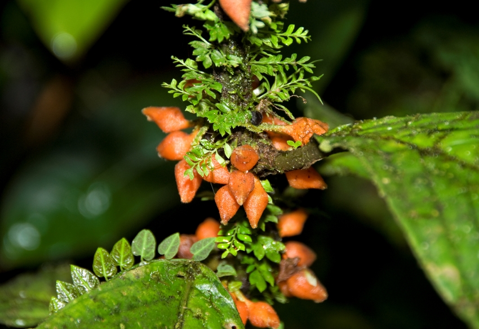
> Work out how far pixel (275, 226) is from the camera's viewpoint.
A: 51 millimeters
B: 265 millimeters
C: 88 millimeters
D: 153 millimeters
B
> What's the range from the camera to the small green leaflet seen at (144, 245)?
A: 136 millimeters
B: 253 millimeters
B
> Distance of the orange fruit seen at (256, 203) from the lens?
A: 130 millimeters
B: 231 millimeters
B
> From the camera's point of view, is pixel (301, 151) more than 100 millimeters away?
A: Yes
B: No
A
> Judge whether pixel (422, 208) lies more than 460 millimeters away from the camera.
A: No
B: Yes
A
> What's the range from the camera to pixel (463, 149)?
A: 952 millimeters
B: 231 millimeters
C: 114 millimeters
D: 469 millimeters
B
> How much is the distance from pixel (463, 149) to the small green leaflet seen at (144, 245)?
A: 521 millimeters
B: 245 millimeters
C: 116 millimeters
C
